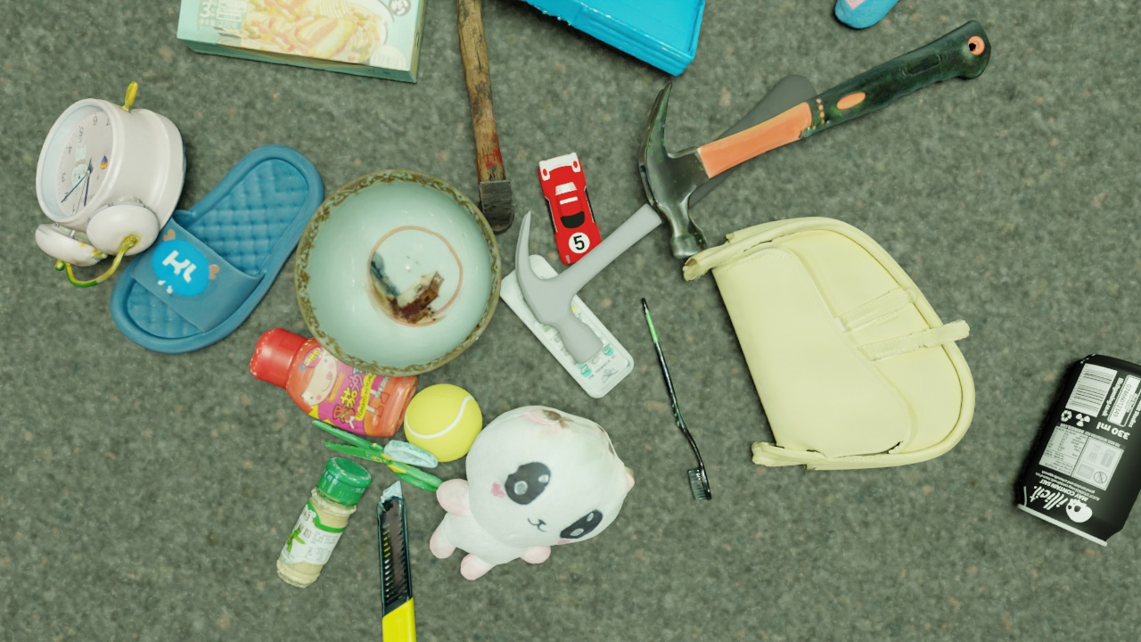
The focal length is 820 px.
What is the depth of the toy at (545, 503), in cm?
67.9
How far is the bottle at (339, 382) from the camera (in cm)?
69.6
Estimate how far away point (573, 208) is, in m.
0.693
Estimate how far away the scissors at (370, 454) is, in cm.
68.3
